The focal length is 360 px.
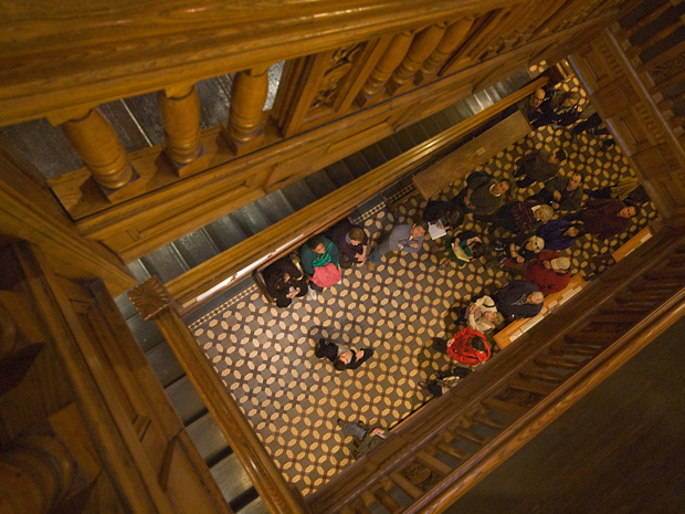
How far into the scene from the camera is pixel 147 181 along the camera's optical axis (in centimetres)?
146

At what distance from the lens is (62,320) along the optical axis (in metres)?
1.25

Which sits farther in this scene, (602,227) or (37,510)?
(602,227)

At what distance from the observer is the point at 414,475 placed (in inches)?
109

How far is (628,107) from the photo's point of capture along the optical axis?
13.6ft

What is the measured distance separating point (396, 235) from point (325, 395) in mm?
2298

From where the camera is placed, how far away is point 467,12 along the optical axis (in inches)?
54.8

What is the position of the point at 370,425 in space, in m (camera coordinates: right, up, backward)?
(0.38, -2.20, -4.69)

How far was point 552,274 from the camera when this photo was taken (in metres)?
4.90

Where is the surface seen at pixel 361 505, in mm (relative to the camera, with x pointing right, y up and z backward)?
(158, -1977, -2853)

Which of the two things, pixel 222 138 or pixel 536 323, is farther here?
pixel 536 323

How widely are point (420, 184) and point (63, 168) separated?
370 cm

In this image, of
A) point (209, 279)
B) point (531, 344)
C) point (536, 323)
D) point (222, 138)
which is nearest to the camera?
point (222, 138)

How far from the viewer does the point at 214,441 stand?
8.93 feet

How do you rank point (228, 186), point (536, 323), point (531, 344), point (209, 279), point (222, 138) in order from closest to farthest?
1. point (222, 138)
2. point (228, 186)
3. point (209, 279)
4. point (531, 344)
5. point (536, 323)

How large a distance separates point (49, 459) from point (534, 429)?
8.41ft

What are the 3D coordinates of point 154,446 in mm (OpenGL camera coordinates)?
(-780, -785, -1532)

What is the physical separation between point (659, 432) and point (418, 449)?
2.07 m

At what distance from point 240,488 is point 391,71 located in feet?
9.52

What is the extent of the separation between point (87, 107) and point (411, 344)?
4691mm

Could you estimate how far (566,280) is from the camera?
4.90 m

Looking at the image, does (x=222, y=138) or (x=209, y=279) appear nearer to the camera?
(x=222, y=138)

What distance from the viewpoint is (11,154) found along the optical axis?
1.13 meters
